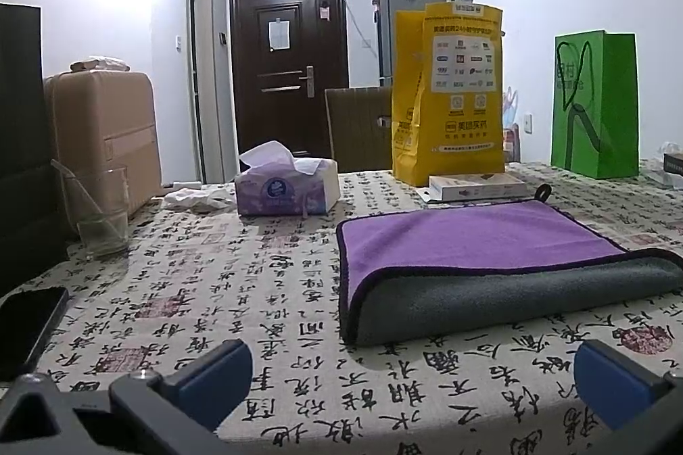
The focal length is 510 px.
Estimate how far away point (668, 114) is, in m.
1.249
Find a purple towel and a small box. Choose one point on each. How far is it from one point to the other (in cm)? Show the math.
Purple towel: pixel (479, 235), depth: about 56.6 cm
Small box: pixel (475, 186), depth: about 73.9 cm
Offset across the image: about 7.0 cm
Depth offset = 73.9 - 56.6 = 17.3 cm
Distance = sqrt(offset across the image^2 + depth offset^2) = sqrt(7.0^2 + 17.3^2) = 18.7 cm
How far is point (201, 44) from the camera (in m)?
3.981
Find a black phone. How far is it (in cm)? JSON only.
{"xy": [15, 334], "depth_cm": 31.7}
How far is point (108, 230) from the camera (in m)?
0.546
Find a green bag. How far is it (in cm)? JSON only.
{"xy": [597, 103], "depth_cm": 85.2}
